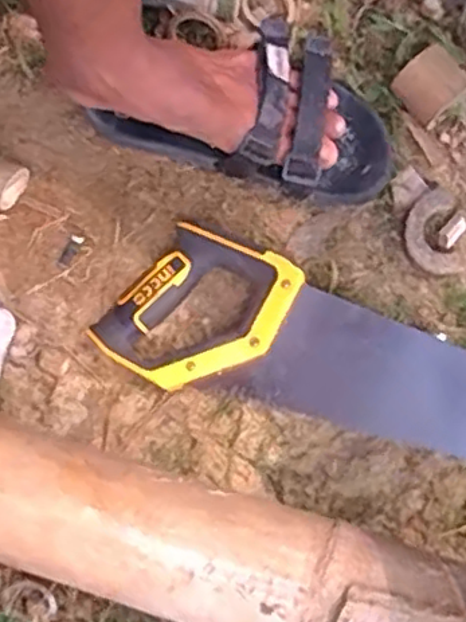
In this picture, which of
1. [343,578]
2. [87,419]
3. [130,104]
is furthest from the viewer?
[87,419]

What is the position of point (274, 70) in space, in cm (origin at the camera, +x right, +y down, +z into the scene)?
(3.6, -20.6, 65.7)

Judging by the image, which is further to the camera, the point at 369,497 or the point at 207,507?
the point at 369,497

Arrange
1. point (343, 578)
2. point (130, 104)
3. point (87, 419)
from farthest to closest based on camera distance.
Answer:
1. point (87, 419)
2. point (130, 104)
3. point (343, 578)

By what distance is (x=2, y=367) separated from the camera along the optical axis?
2.172ft

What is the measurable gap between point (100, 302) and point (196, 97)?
0.661 feet

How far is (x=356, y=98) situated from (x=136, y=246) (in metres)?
0.235

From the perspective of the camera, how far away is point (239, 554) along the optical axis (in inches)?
18.73

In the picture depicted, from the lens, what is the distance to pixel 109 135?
2.284 ft

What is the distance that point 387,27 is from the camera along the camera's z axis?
27.65 inches

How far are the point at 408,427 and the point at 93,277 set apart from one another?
0.991ft

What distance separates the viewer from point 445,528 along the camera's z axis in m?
0.610

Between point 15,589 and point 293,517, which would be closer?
point 293,517

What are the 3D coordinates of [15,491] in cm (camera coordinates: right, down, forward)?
(-13.6, 11.2, 49.3)

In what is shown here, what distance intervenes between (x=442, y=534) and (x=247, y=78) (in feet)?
1.334

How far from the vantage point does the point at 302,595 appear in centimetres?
46.5

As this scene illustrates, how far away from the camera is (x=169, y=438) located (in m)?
0.648

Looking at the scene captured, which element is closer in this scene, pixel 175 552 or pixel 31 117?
pixel 175 552

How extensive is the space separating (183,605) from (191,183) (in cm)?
37.2

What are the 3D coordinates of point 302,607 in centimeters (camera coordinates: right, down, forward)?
(4.1, 17.5, 46.4)

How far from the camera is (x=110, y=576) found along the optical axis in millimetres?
483

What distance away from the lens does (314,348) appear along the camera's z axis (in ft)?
2.040

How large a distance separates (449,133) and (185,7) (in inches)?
10.14
